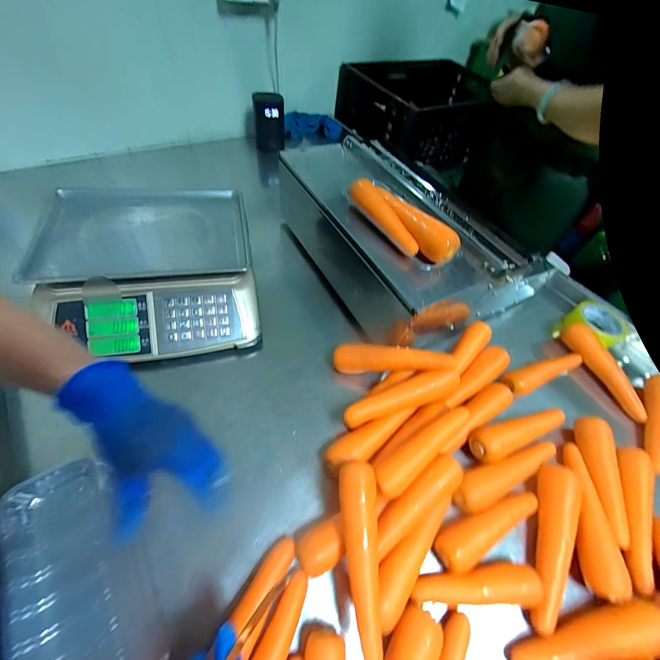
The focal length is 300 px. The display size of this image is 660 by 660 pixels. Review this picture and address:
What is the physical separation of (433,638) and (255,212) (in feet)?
4.211

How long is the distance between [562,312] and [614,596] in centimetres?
53.0

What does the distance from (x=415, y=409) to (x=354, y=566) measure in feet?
0.739

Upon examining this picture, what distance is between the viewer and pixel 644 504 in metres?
0.426

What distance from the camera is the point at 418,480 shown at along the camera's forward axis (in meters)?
0.388

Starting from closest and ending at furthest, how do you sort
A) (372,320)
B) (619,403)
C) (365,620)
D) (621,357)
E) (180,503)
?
(365,620) < (180,503) < (619,403) < (621,357) < (372,320)

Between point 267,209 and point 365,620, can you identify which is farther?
point 267,209

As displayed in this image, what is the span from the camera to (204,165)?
3.183 feet

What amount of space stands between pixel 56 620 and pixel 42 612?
0.016 m

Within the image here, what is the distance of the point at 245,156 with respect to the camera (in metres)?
0.971

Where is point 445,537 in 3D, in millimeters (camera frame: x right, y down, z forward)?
(152, 273, 388)

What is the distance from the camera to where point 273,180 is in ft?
3.430

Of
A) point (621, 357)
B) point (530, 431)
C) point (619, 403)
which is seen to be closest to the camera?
point (530, 431)

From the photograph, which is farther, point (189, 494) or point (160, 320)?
point (160, 320)

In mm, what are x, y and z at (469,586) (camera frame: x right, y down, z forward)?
(172, 315, 363)

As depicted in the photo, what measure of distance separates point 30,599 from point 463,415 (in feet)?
1.729

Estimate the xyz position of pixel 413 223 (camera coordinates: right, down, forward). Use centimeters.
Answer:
(13.3, -17.0, 46.9)

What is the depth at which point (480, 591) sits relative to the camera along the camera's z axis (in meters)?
0.358

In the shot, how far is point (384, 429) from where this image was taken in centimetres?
44.6

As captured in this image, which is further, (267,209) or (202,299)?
(267,209)

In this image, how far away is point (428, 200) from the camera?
592 millimetres

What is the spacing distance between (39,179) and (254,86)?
63.8cm

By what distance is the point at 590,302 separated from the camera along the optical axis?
26.08 inches
